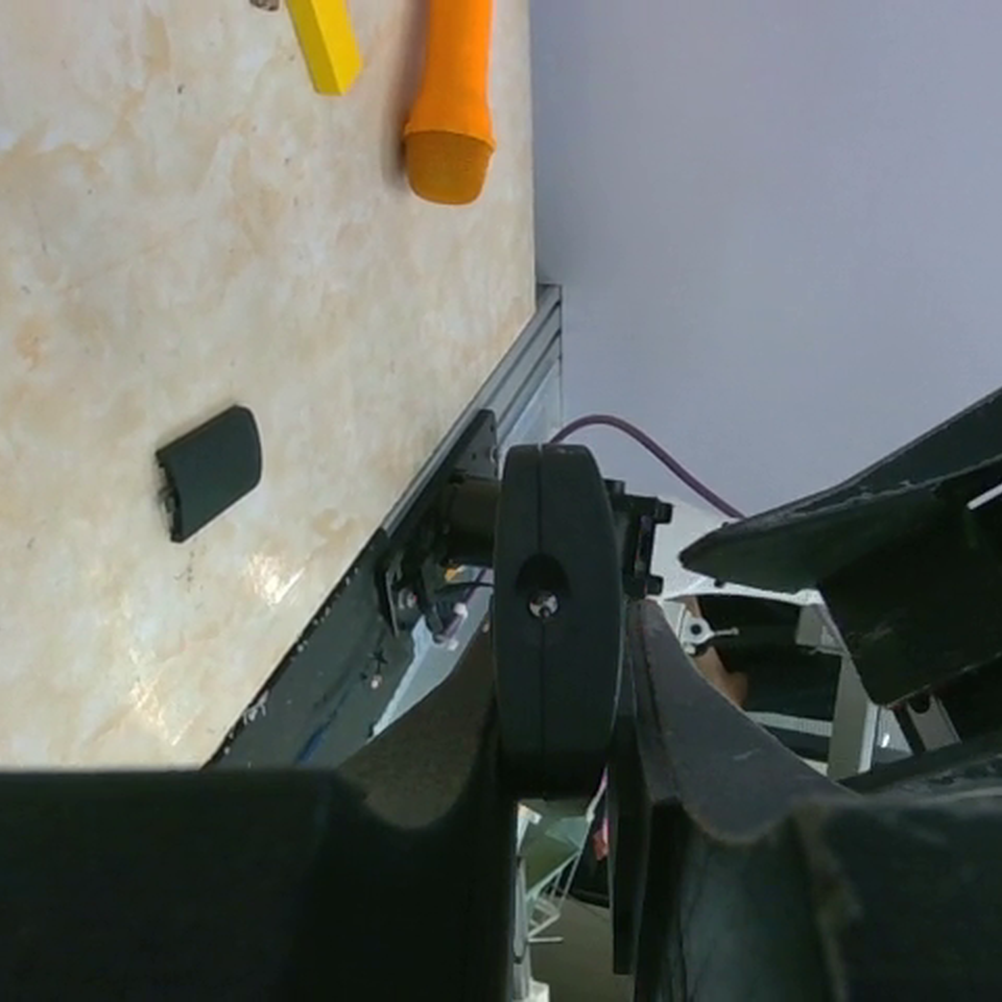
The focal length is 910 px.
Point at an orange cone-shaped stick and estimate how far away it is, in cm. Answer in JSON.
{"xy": [449, 145], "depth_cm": 48.0}
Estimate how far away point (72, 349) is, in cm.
28.7
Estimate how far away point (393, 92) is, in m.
0.474
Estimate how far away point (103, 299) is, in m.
0.297
